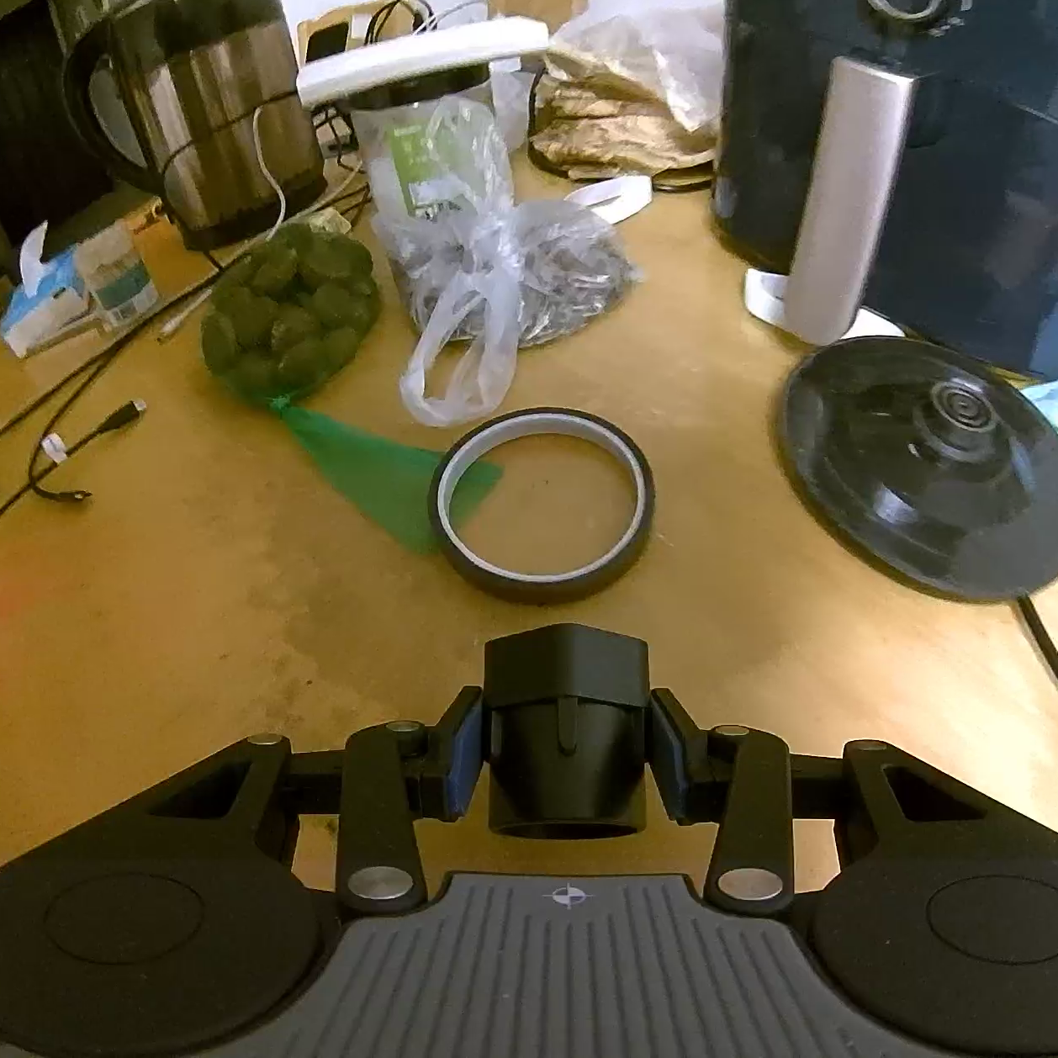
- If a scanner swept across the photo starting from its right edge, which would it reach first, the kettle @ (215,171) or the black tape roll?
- the black tape roll
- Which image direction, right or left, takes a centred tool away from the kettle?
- right
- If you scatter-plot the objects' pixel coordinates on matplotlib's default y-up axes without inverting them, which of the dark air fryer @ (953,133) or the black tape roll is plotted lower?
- the dark air fryer
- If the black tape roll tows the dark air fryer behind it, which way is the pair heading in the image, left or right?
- left
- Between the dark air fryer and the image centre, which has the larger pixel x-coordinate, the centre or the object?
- the object
